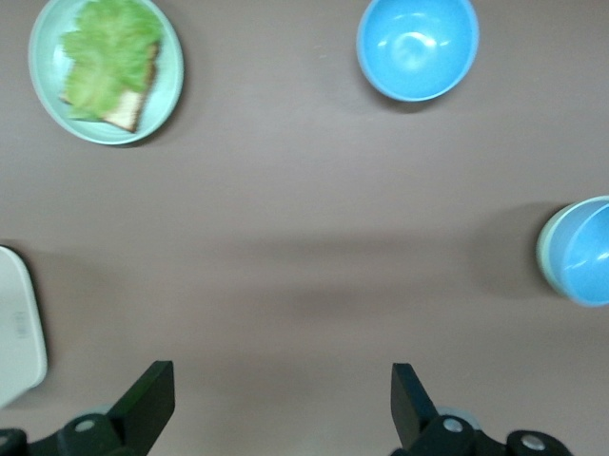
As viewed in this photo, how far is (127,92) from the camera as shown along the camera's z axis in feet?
1.580

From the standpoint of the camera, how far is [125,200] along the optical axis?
525 millimetres

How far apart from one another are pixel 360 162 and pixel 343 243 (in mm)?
113

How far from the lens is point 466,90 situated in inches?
18.49

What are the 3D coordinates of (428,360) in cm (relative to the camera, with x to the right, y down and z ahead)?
(17.9, 19.0, 54.3)

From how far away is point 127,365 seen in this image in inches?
22.75

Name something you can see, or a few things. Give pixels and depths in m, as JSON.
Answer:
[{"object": "brighter blue bowl", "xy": [417, 47], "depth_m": 0.461}]

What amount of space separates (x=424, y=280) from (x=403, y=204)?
0.371 feet

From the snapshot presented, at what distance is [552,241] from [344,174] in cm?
27.1

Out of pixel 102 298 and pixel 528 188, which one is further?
pixel 102 298

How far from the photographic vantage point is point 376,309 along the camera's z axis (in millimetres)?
532

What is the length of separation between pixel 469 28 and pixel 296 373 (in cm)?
51.7

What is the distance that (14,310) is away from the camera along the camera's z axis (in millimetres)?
514

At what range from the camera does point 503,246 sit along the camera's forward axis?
1.656ft

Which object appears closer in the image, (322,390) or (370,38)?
(370,38)

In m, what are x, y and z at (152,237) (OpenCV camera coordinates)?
(-0.224, 0.008, 0.533)

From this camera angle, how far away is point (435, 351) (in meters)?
0.540
